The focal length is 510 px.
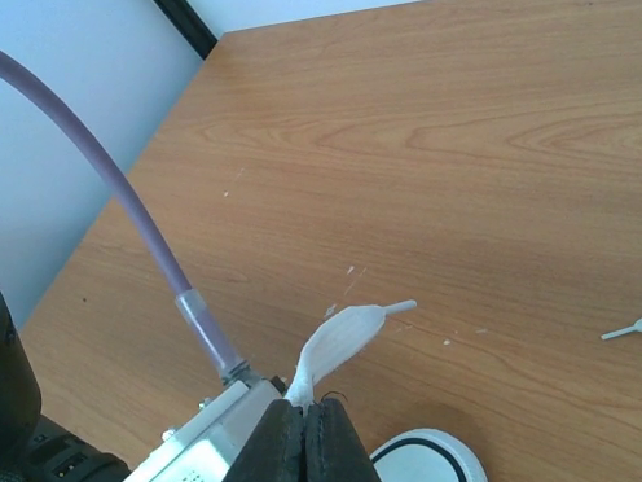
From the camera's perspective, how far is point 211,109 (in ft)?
2.25

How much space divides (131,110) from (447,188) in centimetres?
53.6

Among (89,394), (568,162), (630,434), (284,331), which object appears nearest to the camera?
(630,434)

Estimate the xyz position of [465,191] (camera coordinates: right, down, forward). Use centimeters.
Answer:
(11.6, -4.0, 41.2)

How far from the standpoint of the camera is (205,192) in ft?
1.93

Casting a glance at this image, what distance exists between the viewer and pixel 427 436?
28.8 cm

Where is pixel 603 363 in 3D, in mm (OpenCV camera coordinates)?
(166, 72, 300)

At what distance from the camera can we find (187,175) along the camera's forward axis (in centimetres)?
62.8

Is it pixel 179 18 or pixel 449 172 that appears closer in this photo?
pixel 449 172

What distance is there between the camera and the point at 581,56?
0.43 metres

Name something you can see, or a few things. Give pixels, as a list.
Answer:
- purple cable [83, 145]

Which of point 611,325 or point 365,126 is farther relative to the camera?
point 365,126

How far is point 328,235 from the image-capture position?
460 millimetres

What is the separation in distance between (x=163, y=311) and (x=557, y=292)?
1.195 ft

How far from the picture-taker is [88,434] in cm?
47.0

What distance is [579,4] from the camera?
461 millimetres

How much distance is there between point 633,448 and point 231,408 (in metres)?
0.23

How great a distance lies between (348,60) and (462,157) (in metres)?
0.23
